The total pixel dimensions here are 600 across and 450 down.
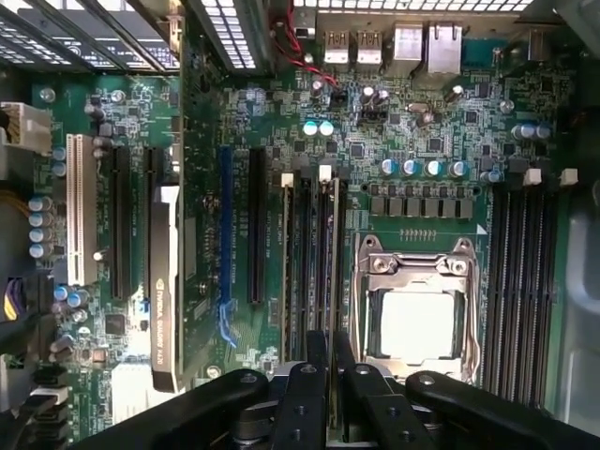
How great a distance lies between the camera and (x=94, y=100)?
0.22 meters

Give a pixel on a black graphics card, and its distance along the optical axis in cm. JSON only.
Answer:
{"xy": [167, 281], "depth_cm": 15.2}

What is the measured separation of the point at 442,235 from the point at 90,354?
22.6 centimetres

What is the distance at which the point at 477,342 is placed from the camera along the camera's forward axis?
0.22 metres

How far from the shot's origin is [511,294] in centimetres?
21.8

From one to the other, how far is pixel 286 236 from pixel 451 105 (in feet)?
0.41

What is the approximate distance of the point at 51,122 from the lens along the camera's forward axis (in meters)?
0.22

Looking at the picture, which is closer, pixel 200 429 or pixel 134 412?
pixel 200 429

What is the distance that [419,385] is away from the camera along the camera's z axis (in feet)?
0.33

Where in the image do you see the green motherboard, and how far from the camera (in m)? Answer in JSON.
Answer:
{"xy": [440, 141], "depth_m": 0.216}

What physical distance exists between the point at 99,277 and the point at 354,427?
18.6 centimetres

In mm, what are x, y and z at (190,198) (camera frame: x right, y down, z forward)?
(-46, -13, 158)

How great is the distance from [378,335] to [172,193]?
142mm

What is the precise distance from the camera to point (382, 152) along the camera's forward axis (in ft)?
0.71

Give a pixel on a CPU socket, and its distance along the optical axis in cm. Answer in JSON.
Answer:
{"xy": [418, 318], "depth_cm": 21.7}

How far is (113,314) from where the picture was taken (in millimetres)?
224

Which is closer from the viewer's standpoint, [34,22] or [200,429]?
[200,429]

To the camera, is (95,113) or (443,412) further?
(95,113)

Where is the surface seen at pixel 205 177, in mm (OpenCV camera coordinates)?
(-45, -25, 177)

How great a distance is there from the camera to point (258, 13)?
0.15 meters
